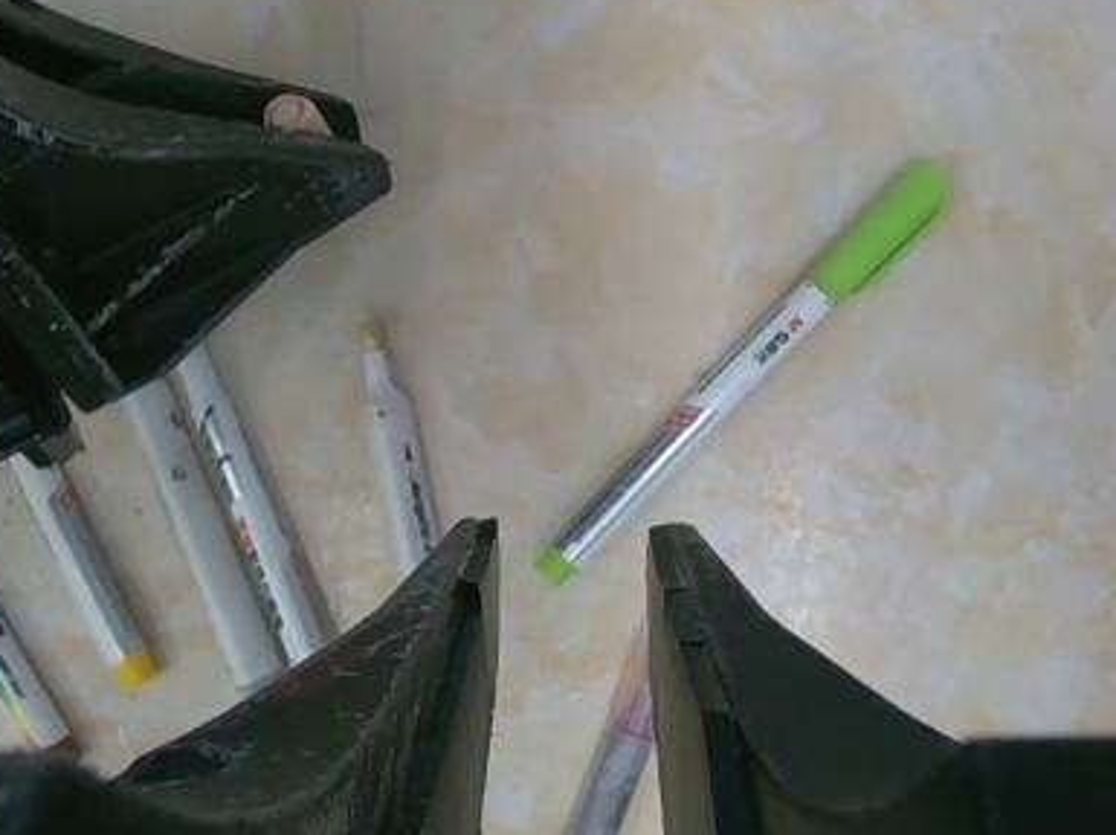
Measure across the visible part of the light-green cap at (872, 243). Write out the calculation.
Actual size ≈ 4.2 cm
Edge pixels: (826, 291), (944, 172)
Apparent size = sqrt((944 - 826)^2 + (291 - 172)^2) = 168 px
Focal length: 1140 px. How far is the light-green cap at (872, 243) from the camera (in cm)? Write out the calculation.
Depth = focal length * actual size / apparent size = 1140 * 4.2 / 168 = 28.5 cm
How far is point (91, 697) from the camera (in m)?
0.298
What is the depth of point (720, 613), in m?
0.109
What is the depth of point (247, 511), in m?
0.289
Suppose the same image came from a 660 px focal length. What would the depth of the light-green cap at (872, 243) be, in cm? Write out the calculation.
Depth = focal length * actual size / apparent size = 660 * 4.2 / 168 = 16.5 cm
